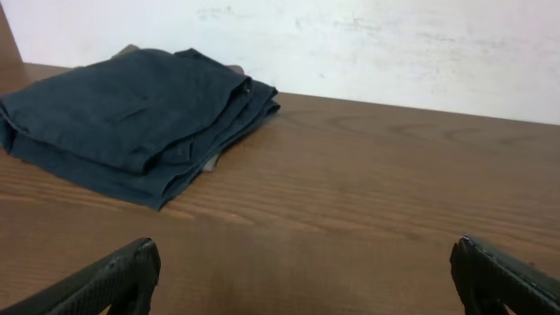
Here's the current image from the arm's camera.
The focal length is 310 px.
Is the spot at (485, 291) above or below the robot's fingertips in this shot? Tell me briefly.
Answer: In the shot, the spot at (485, 291) is below the robot's fingertips.
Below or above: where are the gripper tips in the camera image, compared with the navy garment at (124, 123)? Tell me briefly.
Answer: The gripper tips appear below the navy garment at (124, 123) in the camera image.
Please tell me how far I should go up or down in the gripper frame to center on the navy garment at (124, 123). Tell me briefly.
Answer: It's 7.0 centimeters down in the gripper's frame.
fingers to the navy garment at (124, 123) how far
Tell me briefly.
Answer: The fingertips are 36.5 centimeters from the navy garment at (124, 123).
